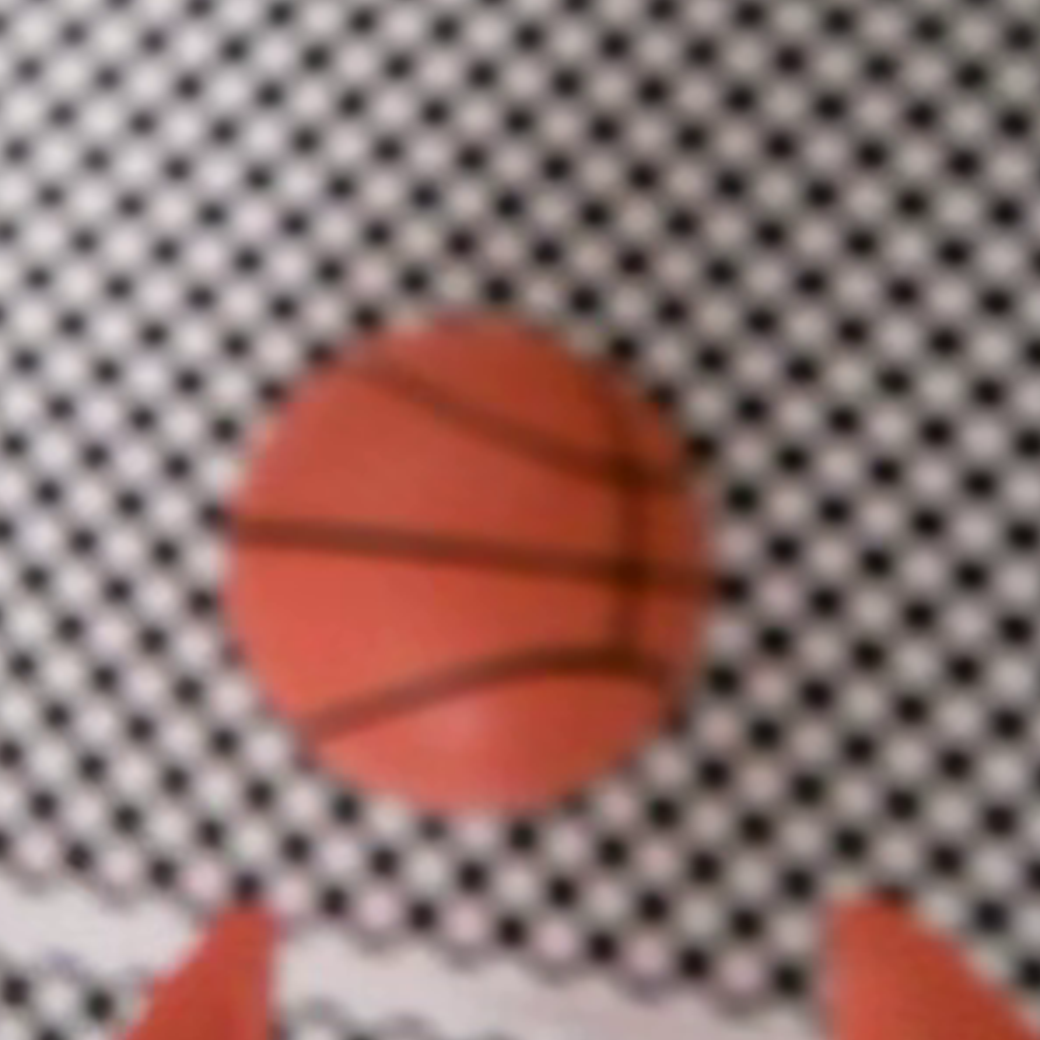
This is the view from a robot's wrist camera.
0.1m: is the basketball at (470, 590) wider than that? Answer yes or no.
No

